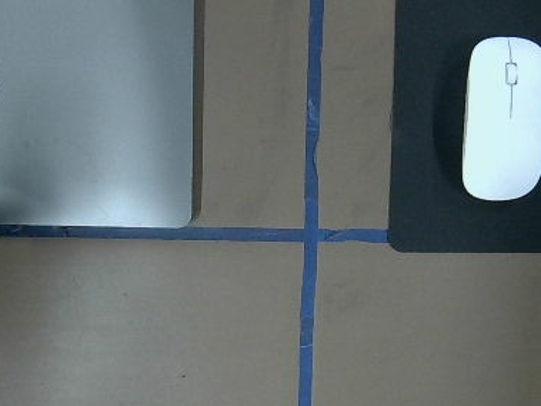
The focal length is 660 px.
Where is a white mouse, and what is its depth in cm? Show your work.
Position in the image: (507, 103)
Edges: (502, 201), (512, 37)
Apparent size = sqrt((512 - 502)^2 + (201 - 37)^2) = 164 px
Physical size ≈ 11.3 cm
Depth = focal length * physical size / apparent size = 660 * 11.3 / 164 = 45.5 cm
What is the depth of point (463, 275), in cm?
49.9
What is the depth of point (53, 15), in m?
0.46
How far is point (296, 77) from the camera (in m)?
0.47
